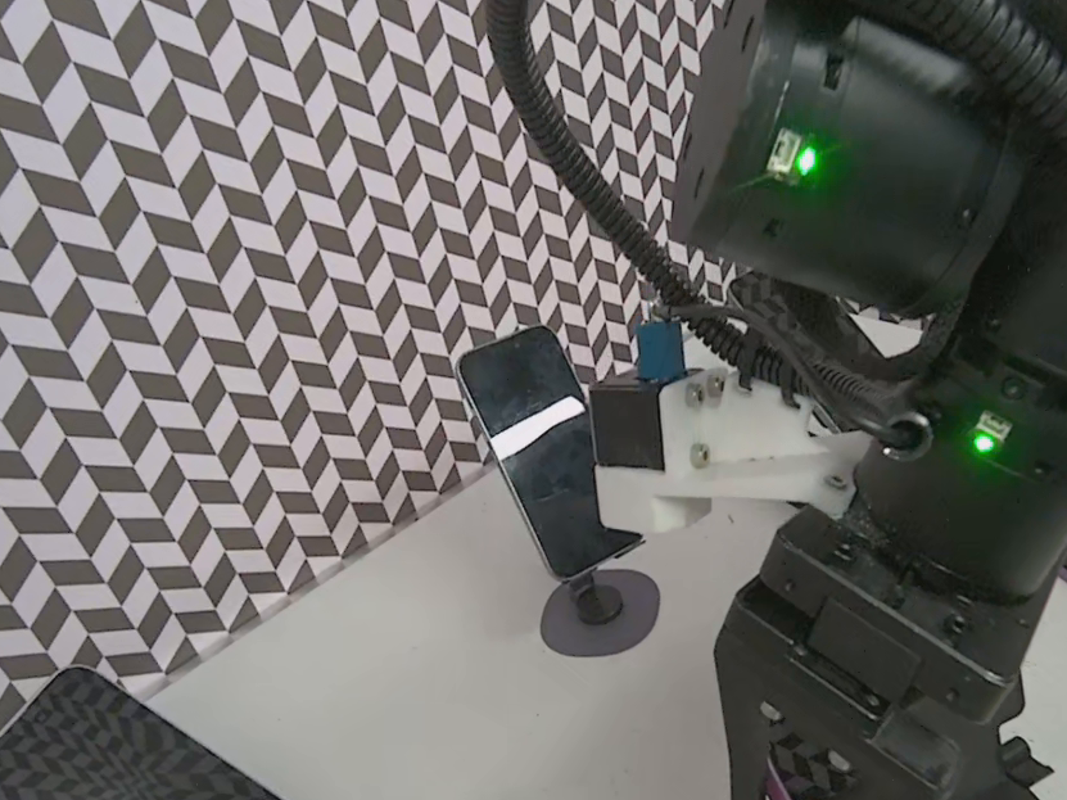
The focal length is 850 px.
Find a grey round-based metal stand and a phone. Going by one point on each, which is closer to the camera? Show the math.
Grey round-based metal stand: pixel (604, 610), depth ≈ 58.8 cm
Phone: pixel (90, 786), depth ≈ 35.2 cm
Compare the depths: 35.2 < 58.8
Closer to the camera: phone
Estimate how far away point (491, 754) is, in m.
0.52
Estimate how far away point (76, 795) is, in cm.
34.7
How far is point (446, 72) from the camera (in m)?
0.67
